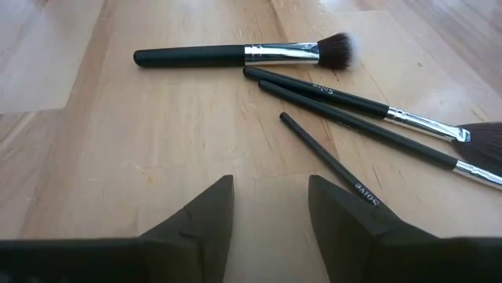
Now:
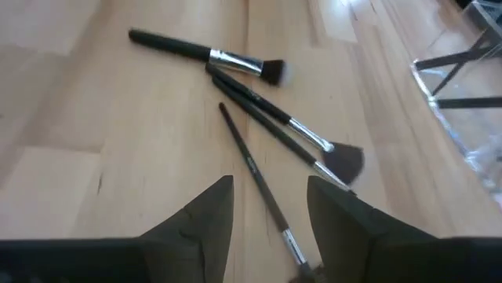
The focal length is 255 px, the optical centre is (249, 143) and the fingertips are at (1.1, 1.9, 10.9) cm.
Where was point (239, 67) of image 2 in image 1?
[286, 60]
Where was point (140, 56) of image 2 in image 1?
[155, 82]
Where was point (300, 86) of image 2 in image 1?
[373, 62]
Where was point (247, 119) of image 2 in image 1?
[325, 125]
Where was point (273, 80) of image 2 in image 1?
[338, 63]
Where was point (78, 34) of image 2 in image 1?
[75, 78]
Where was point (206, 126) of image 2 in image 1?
[273, 150]
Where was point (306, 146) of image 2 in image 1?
[427, 142]
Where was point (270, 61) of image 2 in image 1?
[325, 40]
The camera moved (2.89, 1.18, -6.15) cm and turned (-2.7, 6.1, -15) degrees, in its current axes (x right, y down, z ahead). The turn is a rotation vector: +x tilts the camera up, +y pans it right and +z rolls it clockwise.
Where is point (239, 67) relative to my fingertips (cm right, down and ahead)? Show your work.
In image 1: (286, 60)
Lens distortion: small
With the camera's turn undone = (286, 60) rotated by (2.7, -6.1, 15) degrees = (281, 57)
Disparity in x = 281 - 239 = 42 px
Pixels from centre = 281 - 249 = 32 px
Depth = (focal length * move right - pixels from centre * move ahead) / disparity = (255 * 2.89 - 32 * (-6.15)) / 42 = (736.95 - (-196.8)) / 42 = 933.75 / 42 = 22.2 cm
Right of the camera = (x - centre x) * depth / focal length = (239 - 249) * 22.2 / 255 = -0.9 cm
Down from the camera = (y - centre y) * depth / focal length = (67 - 143) * 22.2 / 255 = -6.6 cm
Offset = (right, down, depth) - fingertips = (-0.9, -6.6, 22.2) - (1.1, 1.9, 10.9) = (-2.0, -8.5, 11.3) cm
Between the fingers? no
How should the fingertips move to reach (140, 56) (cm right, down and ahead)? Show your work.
In image 1: (155, 82)
Lens distortion: small
With the camera's turn undone = (155, 82) rotated by (2.7, -6.1, 15) degrees = (144, 39)
Disparity in y = 39 - 56 = -17 px
Pixels from centre = 39 - 143 = -104 px
Depth = (focal length * move down - pixels from centre * move ahead) / disparity = (255 * 1.18 - (-104) * (-6.15)) / (-17) = (300.9 - 639.6) / (-17) = -338.7 / (-17) = 19.9 cm
Right of the camera = (x - centre x) * depth / focal length = (140 - 249) * 19.9 / 255 = -8.5 cm
Down from the camera = (y - centre y) * depth / focal length = (56 - 143) * 19.9 / 255 = -6.8 cm
Offset = (right, down, depth) - fingertips = (-8.5, -6.8, 19.9) - (1.1, 1.9, 10.9) = (-9.6, -8.7, 9.0) cm
Between the fingers? no
